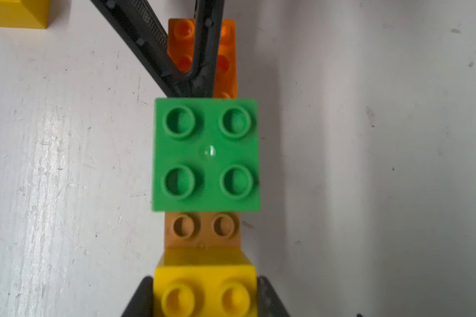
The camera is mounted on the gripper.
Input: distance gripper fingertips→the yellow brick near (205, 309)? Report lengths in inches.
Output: 0.5
